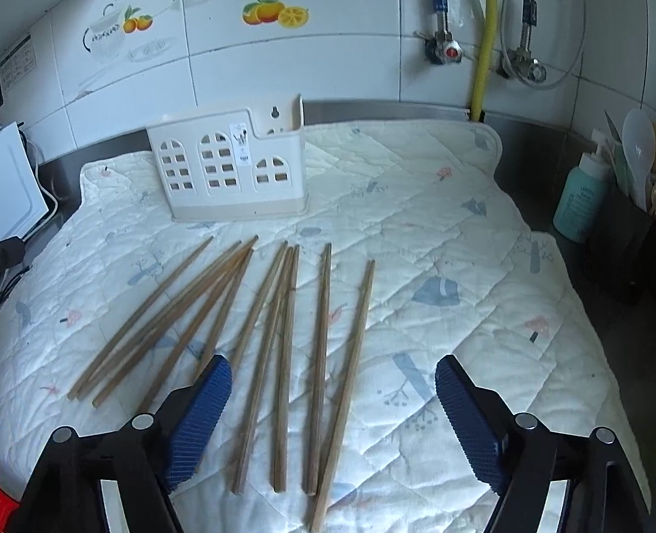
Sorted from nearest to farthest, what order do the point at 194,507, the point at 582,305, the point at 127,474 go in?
1. the point at 127,474
2. the point at 194,507
3. the point at 582,305

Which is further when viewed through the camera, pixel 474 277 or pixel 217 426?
pixel 474 277

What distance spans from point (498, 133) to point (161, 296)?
1.694ft

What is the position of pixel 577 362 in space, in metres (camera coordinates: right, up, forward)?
(0.214, -0.080, 0.193)

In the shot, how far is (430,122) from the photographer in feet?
1.344

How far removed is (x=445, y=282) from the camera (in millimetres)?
274

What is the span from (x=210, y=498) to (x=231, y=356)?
0.112m

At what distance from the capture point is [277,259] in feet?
1.007

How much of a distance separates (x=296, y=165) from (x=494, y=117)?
0.320 m

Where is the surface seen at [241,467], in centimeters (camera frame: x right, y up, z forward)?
(-5.4, -12.4, 15.7)

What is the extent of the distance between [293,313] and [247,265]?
0.273 feet

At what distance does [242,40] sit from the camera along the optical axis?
0.370 metres

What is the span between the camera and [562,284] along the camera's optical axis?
0.261m

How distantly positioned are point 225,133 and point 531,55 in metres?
0.477

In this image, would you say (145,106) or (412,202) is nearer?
(412,202)

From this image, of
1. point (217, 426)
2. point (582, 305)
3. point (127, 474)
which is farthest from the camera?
point (582, 305)

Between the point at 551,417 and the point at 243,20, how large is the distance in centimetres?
59.1

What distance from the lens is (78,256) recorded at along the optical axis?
348 millimetres

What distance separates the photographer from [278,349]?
231 mm

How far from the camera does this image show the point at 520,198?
1.378ft

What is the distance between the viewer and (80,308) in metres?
0.270

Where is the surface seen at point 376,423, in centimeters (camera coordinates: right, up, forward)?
(3.2, -10.2, 18.2)

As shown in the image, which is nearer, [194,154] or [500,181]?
[194,154]
